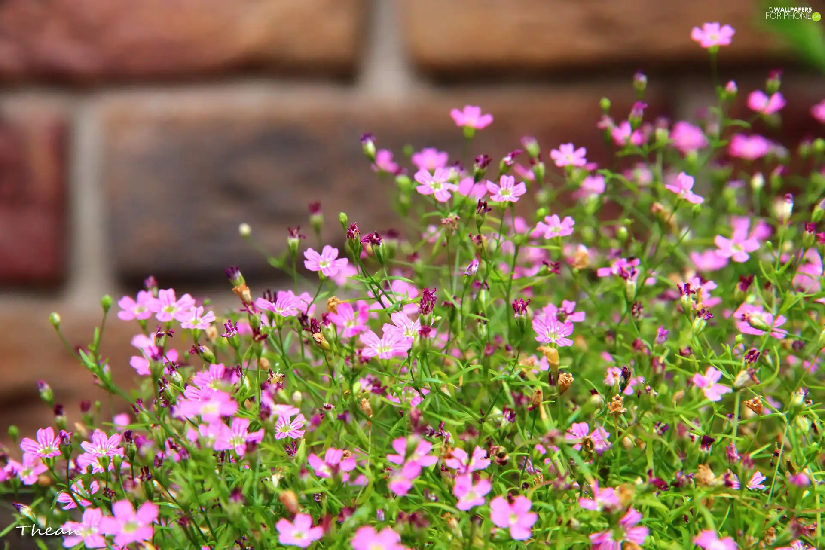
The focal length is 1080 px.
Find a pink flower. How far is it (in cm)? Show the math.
Location: (514, 516)
Edges: (491, 501), (531, 528)
Size in the image = √((531 - 491)² + (528 - 501)²) = 48 px
True size ≈ 1.0 cm
Distance from the camera = focal length × true size / size in the image = 1080 × 1.0 / 48 = 22.5 cm
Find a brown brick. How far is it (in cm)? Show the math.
Location: (297, 166)
Edges: (111, 203), (660, 96)
Size in the image = √((660 - 111)² + (203 - 96)²) = 559 px
True size ≈ 20.3 cm
Distance from the camera = focal length × true size / size in the image = 1080 × 20.3 / 559 = 39.2 cm
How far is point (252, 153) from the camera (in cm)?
39.0
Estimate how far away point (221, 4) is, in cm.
38.5
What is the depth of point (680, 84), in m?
0.396
